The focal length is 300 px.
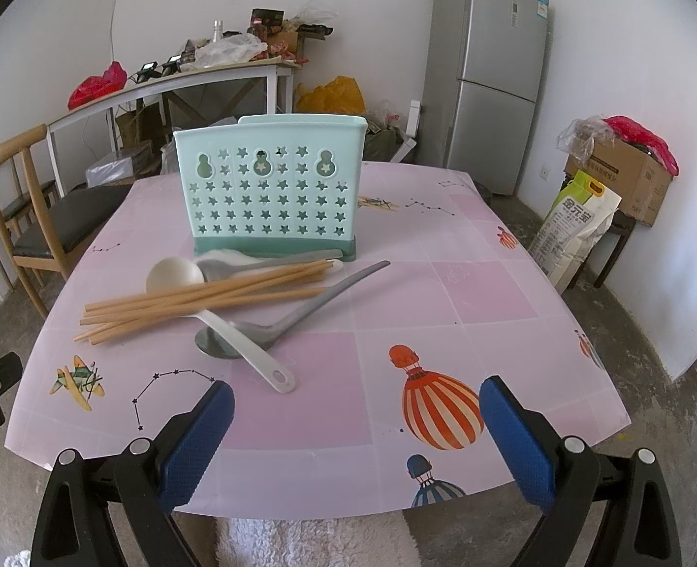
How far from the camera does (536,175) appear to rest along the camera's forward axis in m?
1.668

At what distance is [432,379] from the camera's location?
0.209 metres

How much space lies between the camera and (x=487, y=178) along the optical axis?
1.756 m

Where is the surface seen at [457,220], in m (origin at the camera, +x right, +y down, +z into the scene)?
(0.159, -0.094, 0.420)

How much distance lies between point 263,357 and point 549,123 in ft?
6.978

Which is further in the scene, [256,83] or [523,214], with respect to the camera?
[523,214]

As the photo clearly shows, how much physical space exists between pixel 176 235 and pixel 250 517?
1.102 ft

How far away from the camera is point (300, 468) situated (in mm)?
153

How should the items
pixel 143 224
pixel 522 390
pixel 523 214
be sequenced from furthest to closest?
pixel 523 214
pixel 143 224
pixel 522 390

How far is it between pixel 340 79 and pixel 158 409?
2.017 m

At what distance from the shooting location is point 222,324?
0.683ft

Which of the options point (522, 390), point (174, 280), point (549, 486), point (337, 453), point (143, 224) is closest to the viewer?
point (549, 486)

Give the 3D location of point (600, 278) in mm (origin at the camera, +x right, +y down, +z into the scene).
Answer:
(1242, -47, 1116)

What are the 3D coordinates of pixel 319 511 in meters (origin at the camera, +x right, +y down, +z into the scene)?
(-0.017, 0.125, 0.133)

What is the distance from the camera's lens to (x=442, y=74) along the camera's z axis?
60.17 inches

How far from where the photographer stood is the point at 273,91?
83.2 centimetres

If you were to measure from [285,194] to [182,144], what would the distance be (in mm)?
116

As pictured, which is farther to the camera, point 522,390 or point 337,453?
point 522,390

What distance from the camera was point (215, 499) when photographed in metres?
0.129

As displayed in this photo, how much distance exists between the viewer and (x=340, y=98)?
1.585 m

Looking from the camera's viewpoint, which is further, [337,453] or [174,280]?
[174,280]

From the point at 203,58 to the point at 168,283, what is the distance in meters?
1.045

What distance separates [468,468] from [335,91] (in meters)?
1.935
